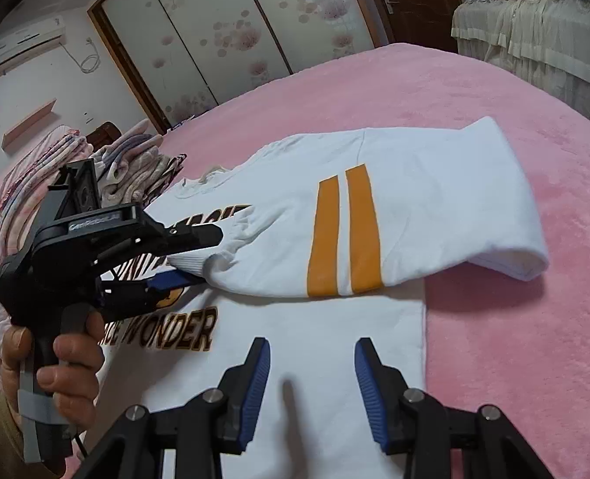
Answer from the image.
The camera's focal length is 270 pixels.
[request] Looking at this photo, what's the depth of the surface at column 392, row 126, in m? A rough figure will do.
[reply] 0.30 m.
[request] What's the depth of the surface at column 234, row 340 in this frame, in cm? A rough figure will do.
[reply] 17 cm.
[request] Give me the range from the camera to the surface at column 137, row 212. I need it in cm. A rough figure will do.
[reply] 14 cm.
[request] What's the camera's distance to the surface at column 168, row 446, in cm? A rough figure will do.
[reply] 6 cm.
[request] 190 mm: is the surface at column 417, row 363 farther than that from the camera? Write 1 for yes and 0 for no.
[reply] 0
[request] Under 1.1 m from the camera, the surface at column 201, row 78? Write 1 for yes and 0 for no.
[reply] 0
